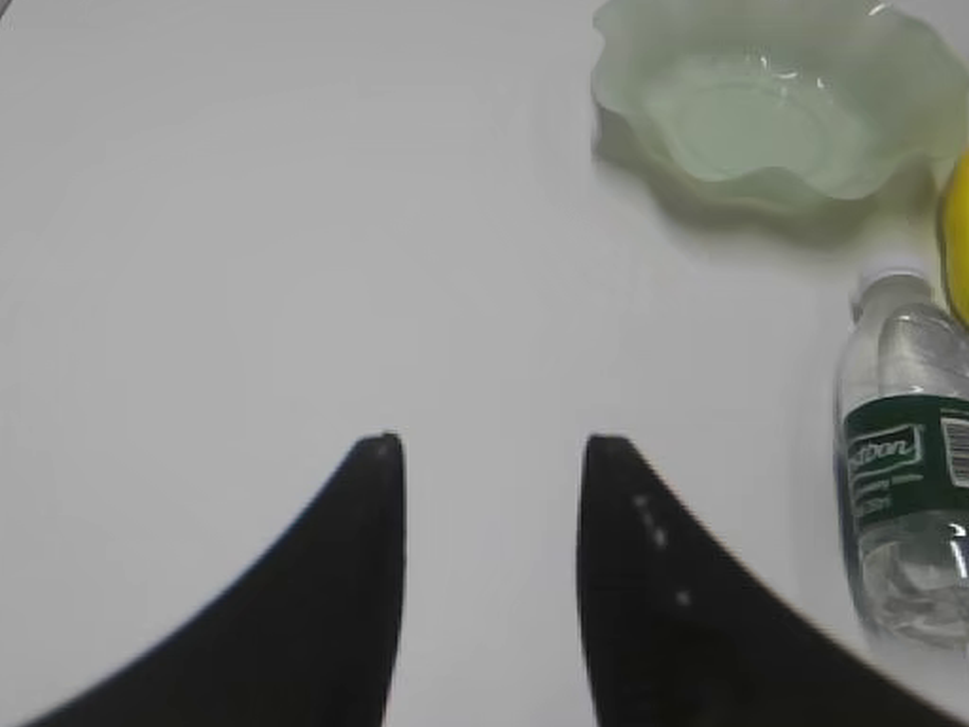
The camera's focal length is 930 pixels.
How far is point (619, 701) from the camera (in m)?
0.094
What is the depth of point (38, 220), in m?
0.481
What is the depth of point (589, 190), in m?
0.519
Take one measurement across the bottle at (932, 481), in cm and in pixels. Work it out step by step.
Real size ≈ 16.9 cm
Edge pixels: (891, 262), (963, 644)
Size in pixels = sqrt((963 - 891)^2 + (644 - 262)^2) = 389 px
